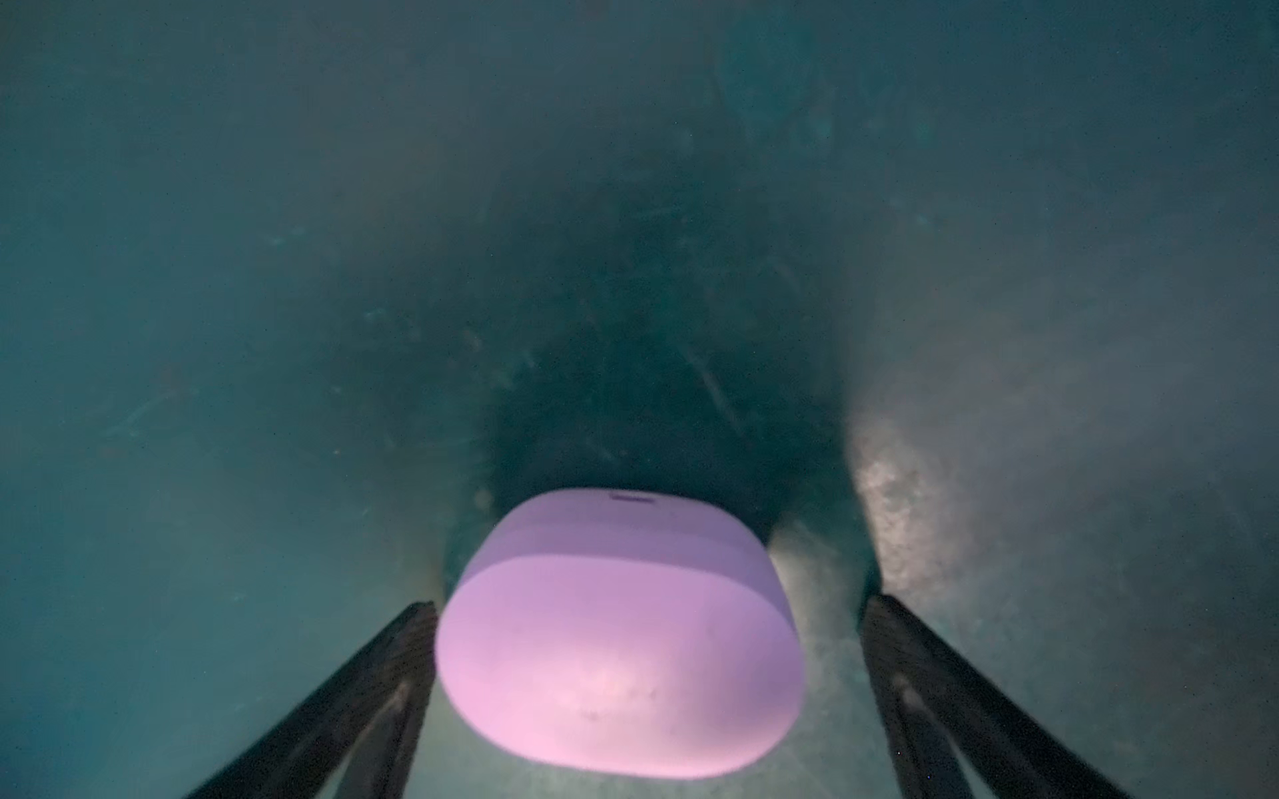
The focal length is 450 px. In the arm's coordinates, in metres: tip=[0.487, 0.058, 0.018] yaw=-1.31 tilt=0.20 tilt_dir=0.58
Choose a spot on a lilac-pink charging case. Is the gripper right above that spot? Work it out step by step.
Lilac-pink charging case: pixel (621, 636)
Where the gripper would land: (664, 632)
Gap right in the picture ≈ -0.007 m
Gap up in the picture ≈ 0.017 m
Picture right, in the arm's axes = (cos(yaw), sin(yaw)) = (cos(-1.31), sin(-1.31)) = (0.258, -0.966)
Picture up, in the arm's axes = (-sin(yaw), cos(yaw)) = (0.966, 0.258)
Move = gap right × picture right + gap up × picture up = -0.007 × (0.258, -0.966) + 0.017 × (0.966, 0.258) = (0.015, 0.011) m
Target = tip + move = (0.487, 0.058) + (0.015, 0.011) = (0.502, 0.069) m
Length of the move = √(0.015² + 0.011²) = 0.019 m
Lined up (within 0.02 m)? 0.019 < 0.02, so yes
